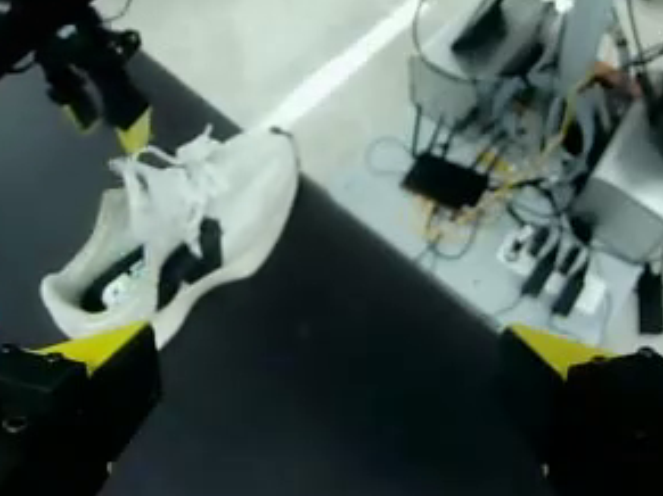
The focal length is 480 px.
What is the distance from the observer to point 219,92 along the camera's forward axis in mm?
1653

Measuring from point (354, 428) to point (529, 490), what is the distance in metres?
0.159

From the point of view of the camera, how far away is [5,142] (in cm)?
62.1

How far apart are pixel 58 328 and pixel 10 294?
10.1cm

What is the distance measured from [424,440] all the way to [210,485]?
0.620ft

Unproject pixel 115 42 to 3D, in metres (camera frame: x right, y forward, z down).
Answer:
(-0.133, 0.250, -0.119)

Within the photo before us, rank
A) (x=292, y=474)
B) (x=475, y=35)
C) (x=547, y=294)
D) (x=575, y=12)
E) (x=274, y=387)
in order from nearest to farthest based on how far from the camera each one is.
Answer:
(x=292, y=474), (x=274, y=387), (x=575, y=12), (x=547, y=294), (x=475, y=35)

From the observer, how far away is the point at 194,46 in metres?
1.795

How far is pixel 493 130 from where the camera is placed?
117.8cm

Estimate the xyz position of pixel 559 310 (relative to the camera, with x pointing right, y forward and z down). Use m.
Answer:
(0.492, 0.969, 0.156)

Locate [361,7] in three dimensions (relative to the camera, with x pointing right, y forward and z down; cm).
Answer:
(12.0, 173.0, -94.2)

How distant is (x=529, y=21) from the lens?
1.106 meters

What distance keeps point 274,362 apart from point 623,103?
1067mm

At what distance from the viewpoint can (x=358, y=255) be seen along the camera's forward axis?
46.0 cm

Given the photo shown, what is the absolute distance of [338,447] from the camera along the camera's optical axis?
0.388 m

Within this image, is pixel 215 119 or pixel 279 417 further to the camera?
pixel 215 119

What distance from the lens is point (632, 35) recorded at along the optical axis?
143.9 centimetres

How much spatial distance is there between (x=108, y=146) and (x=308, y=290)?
34.0 cm

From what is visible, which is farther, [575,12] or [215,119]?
[575,12]

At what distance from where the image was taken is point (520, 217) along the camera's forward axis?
1.106 metres

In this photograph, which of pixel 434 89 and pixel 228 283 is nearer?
pixel 228 283

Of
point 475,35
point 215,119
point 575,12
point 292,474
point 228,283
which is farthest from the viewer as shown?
point 475,35

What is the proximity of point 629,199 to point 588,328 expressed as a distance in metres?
0.306
